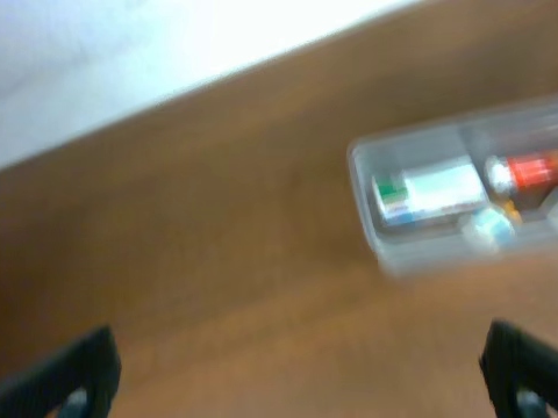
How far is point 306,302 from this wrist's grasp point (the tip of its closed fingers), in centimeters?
35.8

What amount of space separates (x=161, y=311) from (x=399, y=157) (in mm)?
360

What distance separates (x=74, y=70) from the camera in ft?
2.00

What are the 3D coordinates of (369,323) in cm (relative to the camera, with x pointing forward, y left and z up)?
(41.3, -10.0, -12.7)

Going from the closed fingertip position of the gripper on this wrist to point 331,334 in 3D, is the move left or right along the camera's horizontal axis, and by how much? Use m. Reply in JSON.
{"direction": "right", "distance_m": 0.054}

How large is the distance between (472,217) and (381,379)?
21.4 cm

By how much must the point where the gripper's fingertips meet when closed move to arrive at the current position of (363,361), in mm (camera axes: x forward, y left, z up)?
(301, -84, -129)

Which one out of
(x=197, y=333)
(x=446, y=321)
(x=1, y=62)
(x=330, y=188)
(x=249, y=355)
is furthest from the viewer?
(x=1, y=62)

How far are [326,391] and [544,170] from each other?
0.37 metres

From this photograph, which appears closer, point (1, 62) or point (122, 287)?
point (122, 287)

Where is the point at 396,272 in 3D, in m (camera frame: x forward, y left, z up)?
(0.433, -0.138, -0.074)

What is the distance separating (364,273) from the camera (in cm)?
44.3

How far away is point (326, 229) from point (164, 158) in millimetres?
301

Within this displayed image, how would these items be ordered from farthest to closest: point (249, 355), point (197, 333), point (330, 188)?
point (330, 188) > point (197, 333) > point (249, 355)

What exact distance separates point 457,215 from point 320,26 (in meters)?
0.42

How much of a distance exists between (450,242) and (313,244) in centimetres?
16.6

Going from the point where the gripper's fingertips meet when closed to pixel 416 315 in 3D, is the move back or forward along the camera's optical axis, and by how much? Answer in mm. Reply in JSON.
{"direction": "forward", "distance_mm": 309}

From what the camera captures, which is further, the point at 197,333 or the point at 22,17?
the point at 22,17

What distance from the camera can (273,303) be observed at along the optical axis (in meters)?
0.45

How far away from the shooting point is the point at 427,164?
460 mm

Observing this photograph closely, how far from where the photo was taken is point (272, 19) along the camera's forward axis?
2.055 feet

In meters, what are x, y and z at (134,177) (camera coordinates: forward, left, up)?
(0.618, 0.229, 0.051)

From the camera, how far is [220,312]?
0.47 metres

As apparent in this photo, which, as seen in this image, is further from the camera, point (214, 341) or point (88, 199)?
point (88, 199)

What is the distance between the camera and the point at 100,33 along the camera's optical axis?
1.885 ft

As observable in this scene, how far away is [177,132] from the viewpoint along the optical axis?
64.5 cm

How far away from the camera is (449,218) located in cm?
44.7
